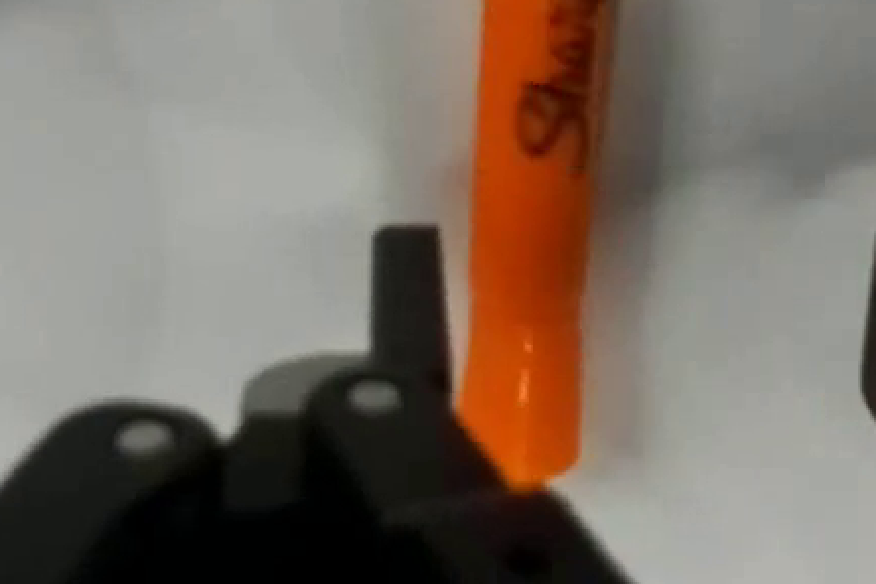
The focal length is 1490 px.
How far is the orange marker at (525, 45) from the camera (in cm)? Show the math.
Actual span ≈ 1.7 cm
Opposite edges: (479, 43), (611, 51)
Span in the image = sqrt((611 - 479)^2 + (51 - 43)^2) = 132 px
Depth = focal length * actual span / span in the image = 1490 * 1.7 / 132 = 19.2 cm
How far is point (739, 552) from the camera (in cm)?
22.6
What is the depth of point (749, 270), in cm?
21.4
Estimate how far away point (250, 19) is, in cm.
21.9
